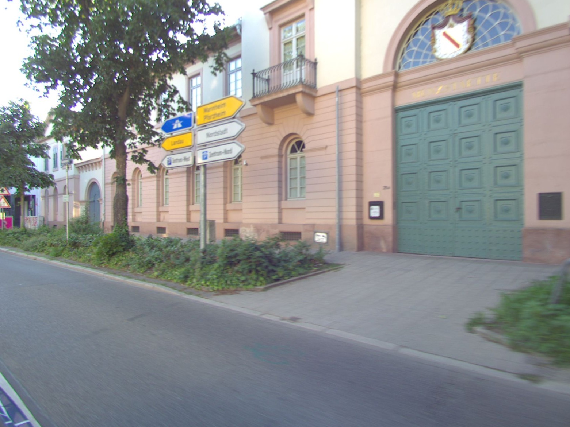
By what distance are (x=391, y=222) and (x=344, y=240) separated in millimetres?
1612

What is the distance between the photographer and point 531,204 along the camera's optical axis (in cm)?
901

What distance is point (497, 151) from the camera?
9715 millimetres

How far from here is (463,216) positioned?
10285 mm

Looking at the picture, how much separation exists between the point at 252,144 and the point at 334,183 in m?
4.33

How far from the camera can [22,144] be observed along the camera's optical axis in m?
20.0

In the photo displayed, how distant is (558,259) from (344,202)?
18.9ft

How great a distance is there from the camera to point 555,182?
867cm

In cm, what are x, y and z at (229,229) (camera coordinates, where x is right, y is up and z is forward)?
(-253, -71, 1655)

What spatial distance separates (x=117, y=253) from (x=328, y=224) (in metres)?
6.72

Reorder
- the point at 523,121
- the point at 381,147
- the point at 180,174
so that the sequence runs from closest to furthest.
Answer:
1. the point at 523,121
2. the point at 381,147
3. the point at 180,174

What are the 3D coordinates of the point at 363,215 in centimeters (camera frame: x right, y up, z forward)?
(257, -7, 1200)

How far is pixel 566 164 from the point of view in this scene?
8.55 meters

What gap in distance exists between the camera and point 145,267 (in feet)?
32.4

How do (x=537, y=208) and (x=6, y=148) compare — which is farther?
(x=6, y=148)

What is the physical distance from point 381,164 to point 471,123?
2.74 metres

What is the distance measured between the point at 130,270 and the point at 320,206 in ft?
20.7

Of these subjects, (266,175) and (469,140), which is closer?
(469,140)

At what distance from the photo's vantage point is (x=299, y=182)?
1379 centimetres

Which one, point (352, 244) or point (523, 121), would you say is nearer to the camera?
point (523, 121)

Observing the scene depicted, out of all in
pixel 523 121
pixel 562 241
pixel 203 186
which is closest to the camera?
pixel 562 241

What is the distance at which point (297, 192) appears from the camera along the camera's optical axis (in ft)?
45.9

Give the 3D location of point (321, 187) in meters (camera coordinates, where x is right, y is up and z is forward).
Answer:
(1.27, 0.89, 12.57)
